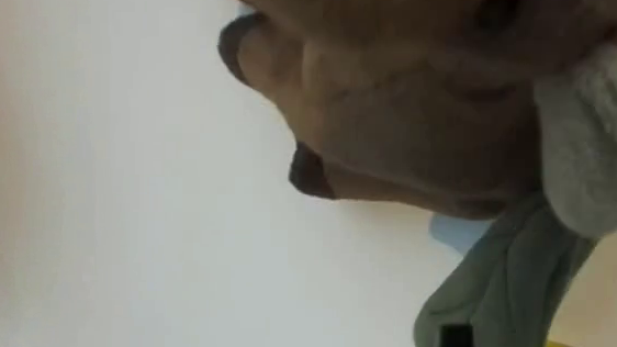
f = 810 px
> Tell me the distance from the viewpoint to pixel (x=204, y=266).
The depth is 14.9 inches.
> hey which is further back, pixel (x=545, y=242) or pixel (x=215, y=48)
I think pixel (x=215, y=48).
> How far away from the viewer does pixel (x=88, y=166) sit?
Estimated at 14.1 inches.
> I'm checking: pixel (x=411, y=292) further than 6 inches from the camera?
yep
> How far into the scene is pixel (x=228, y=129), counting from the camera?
I'd say 12.9 inches.
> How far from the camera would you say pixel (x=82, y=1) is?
12.3 inches, roughly.
